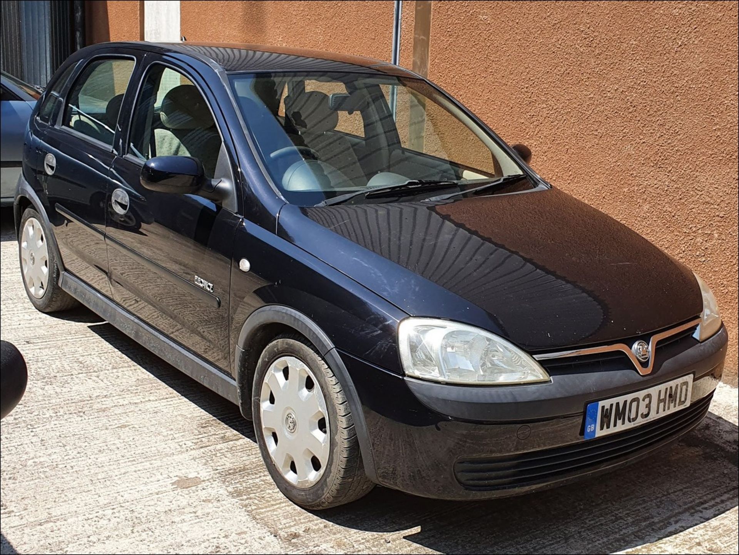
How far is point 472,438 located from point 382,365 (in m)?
0.35

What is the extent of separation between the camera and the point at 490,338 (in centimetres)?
271

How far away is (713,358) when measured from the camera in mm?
3215

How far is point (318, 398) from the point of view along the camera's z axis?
2947 mm

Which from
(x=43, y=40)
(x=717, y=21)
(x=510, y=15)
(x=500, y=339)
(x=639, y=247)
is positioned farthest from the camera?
(x=43, y=40)

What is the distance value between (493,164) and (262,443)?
1689 mm

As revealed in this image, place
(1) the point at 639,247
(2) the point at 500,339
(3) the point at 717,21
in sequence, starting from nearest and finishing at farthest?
(2) the point at 500,339 < (1) the point at 639,247 < (3) the point at 717,21

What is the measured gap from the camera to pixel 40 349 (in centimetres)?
455

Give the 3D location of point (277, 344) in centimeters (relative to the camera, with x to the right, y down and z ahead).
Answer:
(-33, 24, 310)

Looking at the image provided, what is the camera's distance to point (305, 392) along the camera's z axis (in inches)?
119

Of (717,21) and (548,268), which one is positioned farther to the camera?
(717,21)

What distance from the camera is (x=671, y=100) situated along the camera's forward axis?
4.81 metres

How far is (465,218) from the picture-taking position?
334cm

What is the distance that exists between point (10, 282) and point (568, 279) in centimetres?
407

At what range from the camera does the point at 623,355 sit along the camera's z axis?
2.88 m

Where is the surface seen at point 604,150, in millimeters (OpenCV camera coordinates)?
(1400, -758, 5207)

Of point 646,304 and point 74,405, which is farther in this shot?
point 74,405

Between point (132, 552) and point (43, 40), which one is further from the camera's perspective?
point (43, 40)

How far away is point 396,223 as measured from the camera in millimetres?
3199

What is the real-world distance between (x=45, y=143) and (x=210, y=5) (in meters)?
4.93

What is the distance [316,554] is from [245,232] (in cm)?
119

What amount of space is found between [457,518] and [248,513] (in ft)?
2.45

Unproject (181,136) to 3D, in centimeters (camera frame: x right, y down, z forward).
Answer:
(-82, -62, 383)
